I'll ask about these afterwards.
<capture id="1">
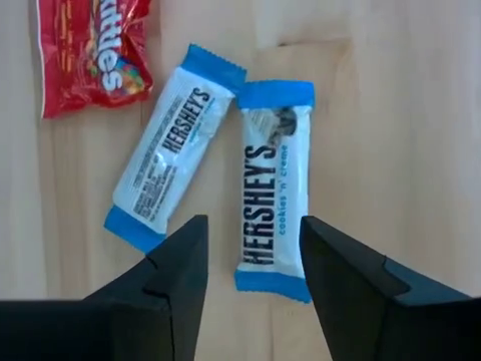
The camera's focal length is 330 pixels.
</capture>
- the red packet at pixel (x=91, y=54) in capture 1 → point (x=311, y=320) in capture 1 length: 15.6cm
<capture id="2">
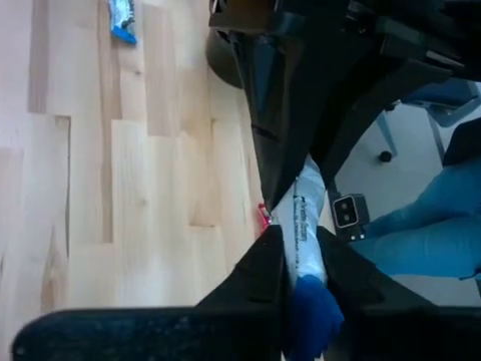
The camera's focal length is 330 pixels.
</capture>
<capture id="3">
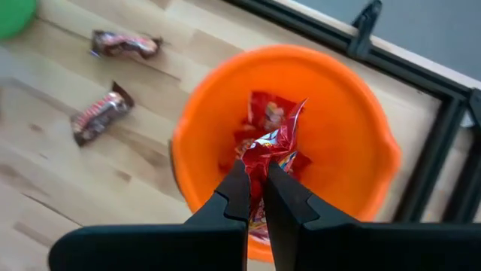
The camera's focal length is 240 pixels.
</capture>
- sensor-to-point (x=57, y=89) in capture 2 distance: 40.5cm
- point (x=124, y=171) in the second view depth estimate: 40.5cm
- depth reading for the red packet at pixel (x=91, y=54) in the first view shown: 15.0cm
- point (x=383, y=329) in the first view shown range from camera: 6.4cm
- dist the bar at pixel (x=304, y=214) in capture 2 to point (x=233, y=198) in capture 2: 35.2cm
